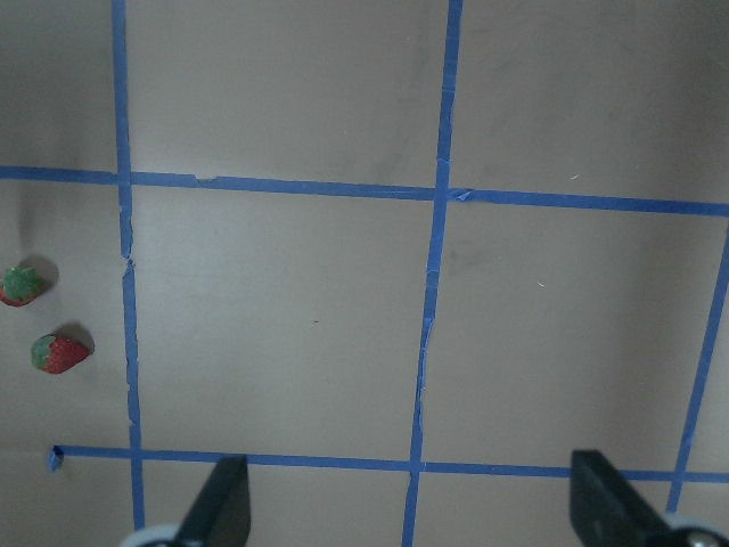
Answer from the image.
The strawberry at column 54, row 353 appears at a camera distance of 0.40 metres.
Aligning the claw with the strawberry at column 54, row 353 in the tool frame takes 0.25 metres to the left and 0.03 metres down.
